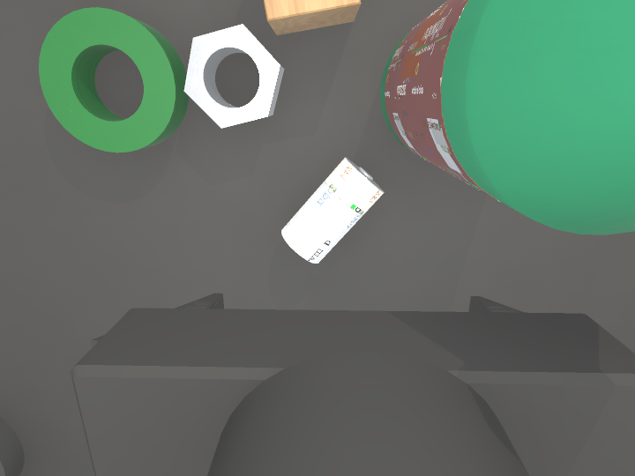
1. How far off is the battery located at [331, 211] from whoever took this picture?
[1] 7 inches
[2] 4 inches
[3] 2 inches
[1] 7 inches
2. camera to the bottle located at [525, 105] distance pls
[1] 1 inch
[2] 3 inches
[2] 3 inches
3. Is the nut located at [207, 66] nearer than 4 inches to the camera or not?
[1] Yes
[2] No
[2] No
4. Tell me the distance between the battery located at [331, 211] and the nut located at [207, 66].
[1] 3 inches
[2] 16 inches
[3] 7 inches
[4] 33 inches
[1] 3 inches
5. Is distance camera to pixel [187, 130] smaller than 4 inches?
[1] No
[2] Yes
[1] No
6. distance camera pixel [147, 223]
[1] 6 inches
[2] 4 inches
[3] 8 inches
[3] 8 inches
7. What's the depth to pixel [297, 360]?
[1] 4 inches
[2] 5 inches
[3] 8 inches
[1] 4 inches
